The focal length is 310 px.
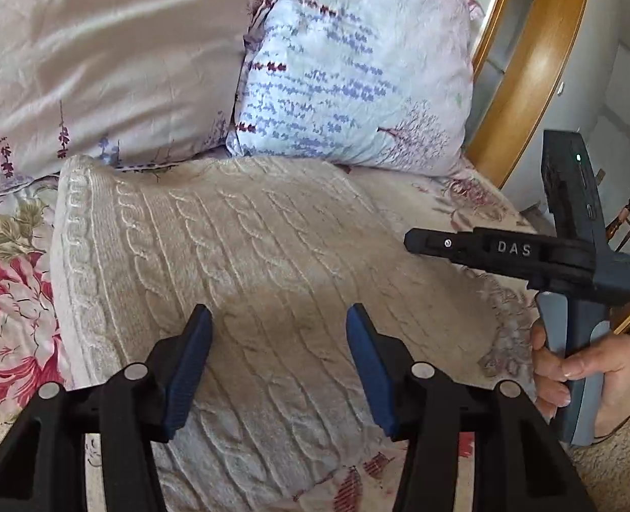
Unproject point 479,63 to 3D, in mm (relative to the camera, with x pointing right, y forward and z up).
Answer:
(437, 600, 473)

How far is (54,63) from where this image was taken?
0.118m

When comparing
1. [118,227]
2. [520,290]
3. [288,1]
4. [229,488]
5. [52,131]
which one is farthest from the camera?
[520,290]

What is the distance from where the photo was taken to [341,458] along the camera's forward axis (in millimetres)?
114

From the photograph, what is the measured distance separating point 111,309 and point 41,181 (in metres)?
0.190

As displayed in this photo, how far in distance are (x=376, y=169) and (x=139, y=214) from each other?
0.334m

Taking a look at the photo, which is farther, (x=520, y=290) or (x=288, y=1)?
(x=520, y=290)

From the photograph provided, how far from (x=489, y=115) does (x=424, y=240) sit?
1610 millimetres

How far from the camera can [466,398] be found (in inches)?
2.80

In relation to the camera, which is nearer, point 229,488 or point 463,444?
point 229,488

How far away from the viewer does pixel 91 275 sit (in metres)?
0.104

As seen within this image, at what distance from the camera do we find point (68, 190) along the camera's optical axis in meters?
0.141

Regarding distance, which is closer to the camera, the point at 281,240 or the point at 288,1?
the point at 281,240

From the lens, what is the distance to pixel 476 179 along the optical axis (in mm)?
544

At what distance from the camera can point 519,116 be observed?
123.1 centimetres

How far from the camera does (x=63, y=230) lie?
0.385 feet

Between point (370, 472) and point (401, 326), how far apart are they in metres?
0.084

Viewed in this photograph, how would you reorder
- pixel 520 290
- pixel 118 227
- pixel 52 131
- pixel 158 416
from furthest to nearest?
1. pixel 520 290
2. pixel 52 131
3. pixel 118 227
4. pixel 158 416

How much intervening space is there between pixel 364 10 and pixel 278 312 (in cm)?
33.2

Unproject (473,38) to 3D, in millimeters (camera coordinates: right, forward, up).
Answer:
(400, 538, 504)

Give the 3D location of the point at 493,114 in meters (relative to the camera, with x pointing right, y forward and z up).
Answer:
(0.978, 1.337, 0.724)

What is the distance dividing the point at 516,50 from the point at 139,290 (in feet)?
6.044

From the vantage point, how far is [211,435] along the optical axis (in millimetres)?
93
